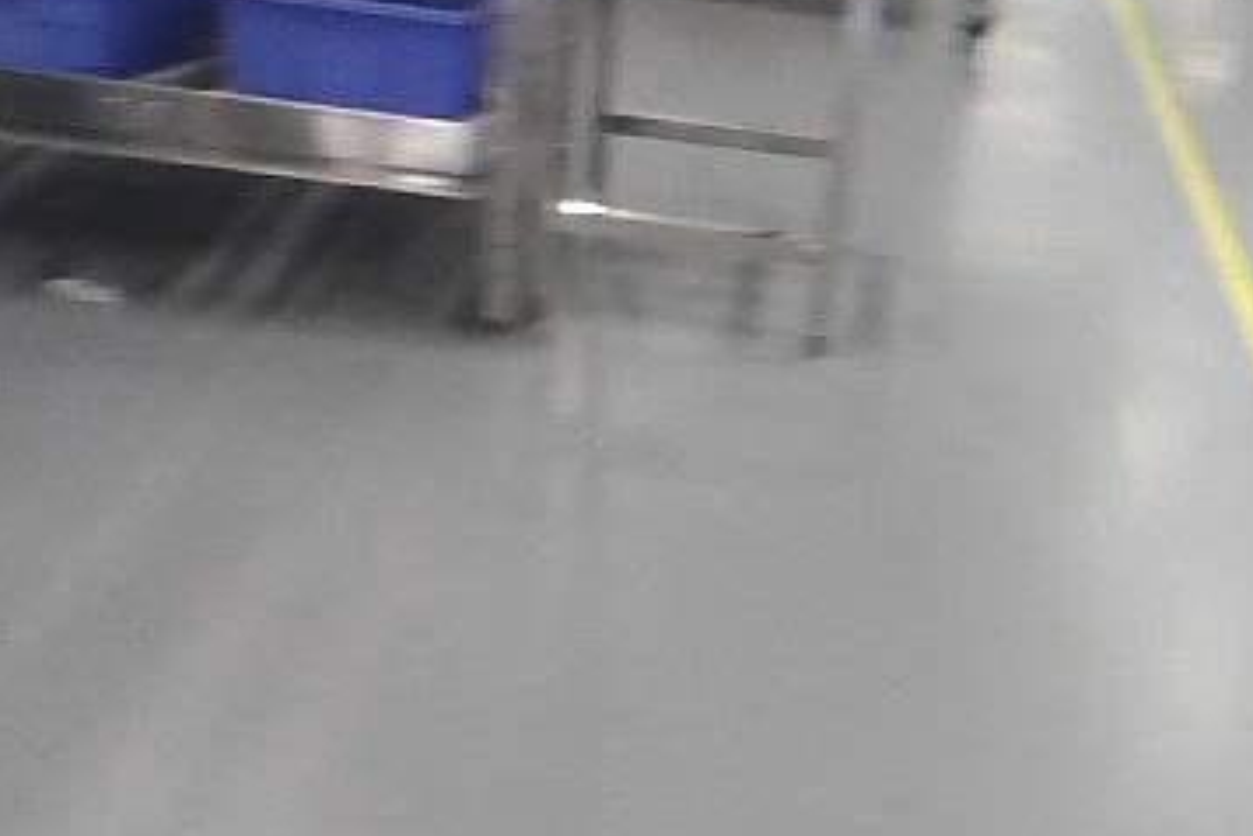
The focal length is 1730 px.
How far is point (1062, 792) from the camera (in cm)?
185.4
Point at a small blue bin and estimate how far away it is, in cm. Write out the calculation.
Location: (348, 29)
Opposite edges: (222, 14), (483, 43)
Span in pixels = √((483 − 222)² + (43 − 14)²) = 263 px
True span ≈ 35.0 cm
Distance = focal length × true span ÷ span in pixels = 1730 × 35.0 ÷ 263 = 230.2 cm
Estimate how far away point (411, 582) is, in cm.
206.7
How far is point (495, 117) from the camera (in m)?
2.549
